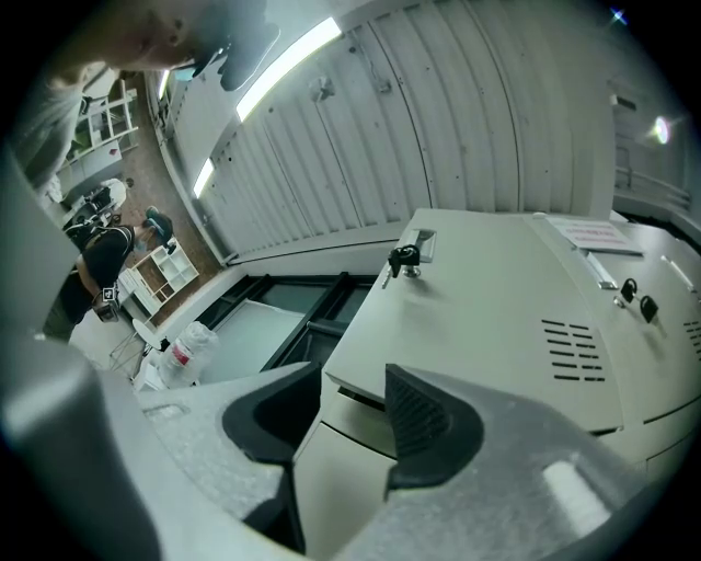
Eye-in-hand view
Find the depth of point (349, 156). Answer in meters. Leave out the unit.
1.319
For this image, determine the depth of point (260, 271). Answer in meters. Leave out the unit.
3.018
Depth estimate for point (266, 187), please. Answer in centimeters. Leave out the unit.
198.5
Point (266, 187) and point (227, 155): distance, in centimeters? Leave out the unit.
104.1
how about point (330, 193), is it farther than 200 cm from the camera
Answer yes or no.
No.
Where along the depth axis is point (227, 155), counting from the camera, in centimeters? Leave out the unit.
186.0
